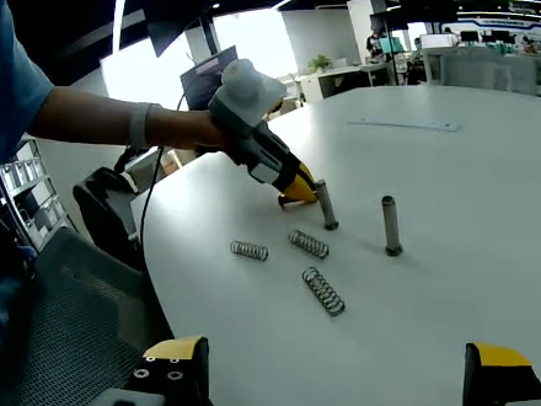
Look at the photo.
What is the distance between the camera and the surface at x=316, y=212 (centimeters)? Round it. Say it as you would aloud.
thirty-two centimetres
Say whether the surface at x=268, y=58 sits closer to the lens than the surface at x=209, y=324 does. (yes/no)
no
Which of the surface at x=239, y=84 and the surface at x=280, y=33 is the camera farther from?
the surface at x=280, y=33
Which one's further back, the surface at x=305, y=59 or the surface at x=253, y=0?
the surface at x=305, y=59
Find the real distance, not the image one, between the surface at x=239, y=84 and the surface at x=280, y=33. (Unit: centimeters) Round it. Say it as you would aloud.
four hundred eighty-three centimetres
